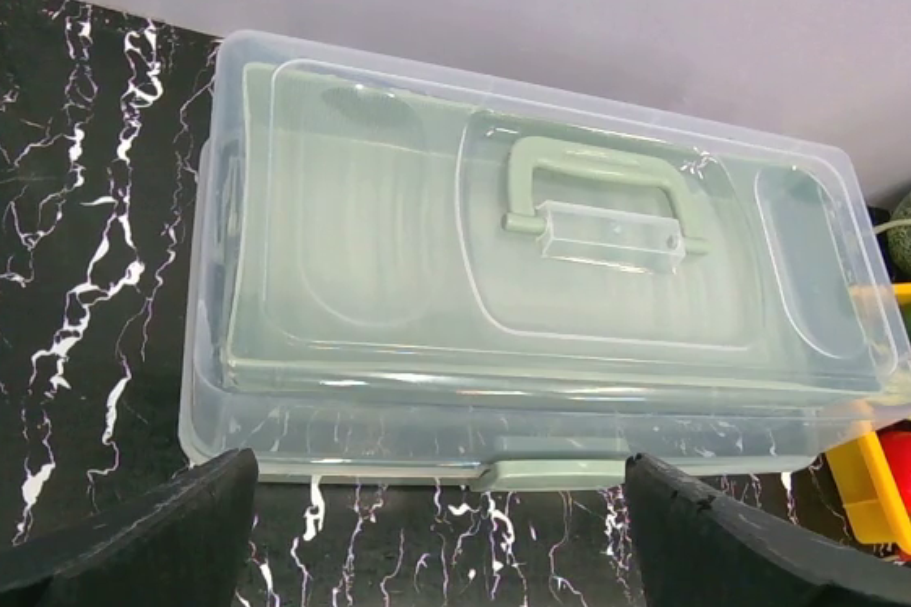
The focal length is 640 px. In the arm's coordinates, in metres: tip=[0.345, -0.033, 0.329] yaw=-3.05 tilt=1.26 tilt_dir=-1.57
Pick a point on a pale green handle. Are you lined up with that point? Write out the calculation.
Pale green handle: pixel (575, 159)
Going straight down, the gripper lands at: (303, 578)
Gap right in the image ≈ 0.103 m
Gap up in the image ≈ 0.203 m
Image right, in the arm's axes = (cos(yaw), sin(yaw)) = (cos(-3.05), sin(-3.05)) = (-0.996, -0.091)
Image up, in the arm's axes = (-sin(yaw), cos(yaw)) = (0.091, -0.996)
Move = gap right · image right + gap up · image up = 0.103 · (-0.996, -0.091) + 0.203 · (0.091, -0.996) = (-0.084, -0.212) m
Target = tip + move = (0.345, -0.033) + (-0.084, -0.212) = (0.261, -0.245) m
Distance to move = √((-0.084)² + (-0.212)²) = 0.228 m
Lined up (within 0.02 m)? 0.228 ≥ 0.02, so no
